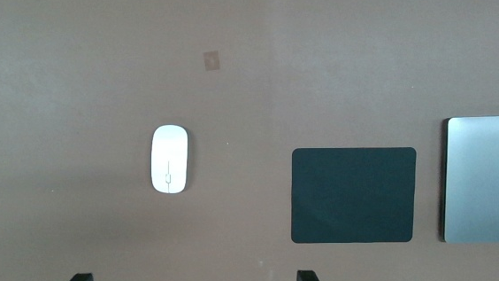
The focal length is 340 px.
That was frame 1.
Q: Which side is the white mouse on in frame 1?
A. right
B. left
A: B.
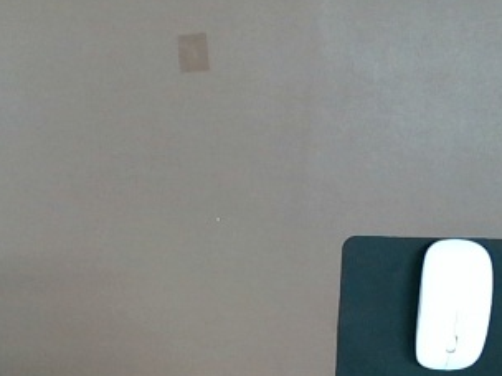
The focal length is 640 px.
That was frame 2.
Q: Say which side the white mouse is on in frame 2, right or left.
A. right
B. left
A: A.
